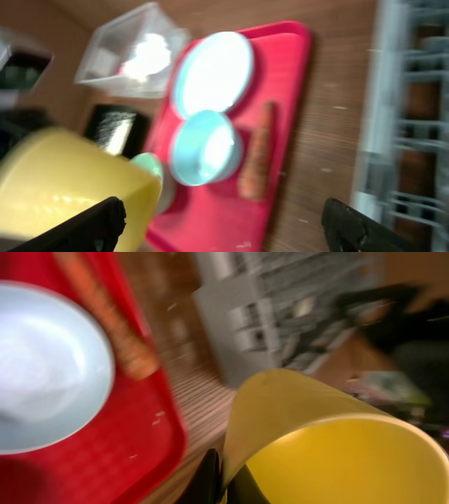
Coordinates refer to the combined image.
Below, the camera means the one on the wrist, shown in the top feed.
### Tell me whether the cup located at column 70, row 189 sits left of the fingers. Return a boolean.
True

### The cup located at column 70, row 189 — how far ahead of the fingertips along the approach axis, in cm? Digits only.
5.1

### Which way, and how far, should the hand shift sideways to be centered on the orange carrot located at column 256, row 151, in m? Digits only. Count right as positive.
0.044

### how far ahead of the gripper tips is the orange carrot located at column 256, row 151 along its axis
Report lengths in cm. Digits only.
19.0

